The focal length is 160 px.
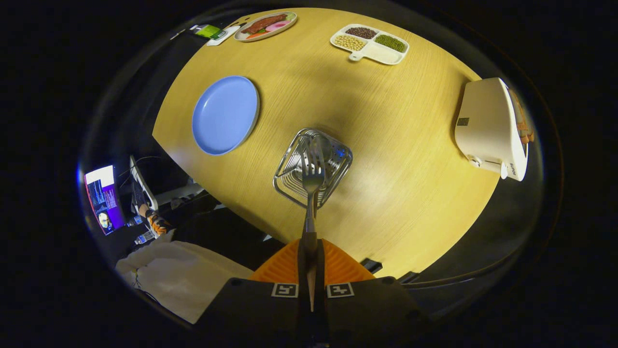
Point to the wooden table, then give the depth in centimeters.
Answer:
(386,145), 25.1 centimeters

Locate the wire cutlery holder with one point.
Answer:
(313, 166)

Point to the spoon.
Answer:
[322, 147]

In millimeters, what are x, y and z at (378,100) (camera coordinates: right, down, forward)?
(118, -164, 233)

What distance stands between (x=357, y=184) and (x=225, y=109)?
346 millimetres

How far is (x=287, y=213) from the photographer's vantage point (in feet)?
1.078

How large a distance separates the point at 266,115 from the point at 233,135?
0.090 metres

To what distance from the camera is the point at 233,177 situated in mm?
336

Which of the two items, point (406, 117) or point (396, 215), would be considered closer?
point (406, 117)

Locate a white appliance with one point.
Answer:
(490, 127)

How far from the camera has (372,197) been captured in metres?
0.279

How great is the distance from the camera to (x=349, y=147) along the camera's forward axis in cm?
26.6

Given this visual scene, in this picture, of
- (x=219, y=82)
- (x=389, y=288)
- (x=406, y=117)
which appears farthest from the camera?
(x=219, y=82)

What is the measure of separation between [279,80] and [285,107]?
7.8 cm

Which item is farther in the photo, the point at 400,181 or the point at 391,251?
the point at 391,251

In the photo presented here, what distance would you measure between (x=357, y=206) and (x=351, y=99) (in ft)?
0.748

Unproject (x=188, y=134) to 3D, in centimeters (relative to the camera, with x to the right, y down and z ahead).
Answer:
(-36.5, -15.5, 33.6)

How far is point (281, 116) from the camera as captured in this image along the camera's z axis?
0.912 ft

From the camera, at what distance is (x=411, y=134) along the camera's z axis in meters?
0.236

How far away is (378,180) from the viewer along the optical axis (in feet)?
0.882

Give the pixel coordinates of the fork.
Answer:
[312,193]

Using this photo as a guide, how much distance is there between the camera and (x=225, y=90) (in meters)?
0.274

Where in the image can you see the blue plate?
[225,115]
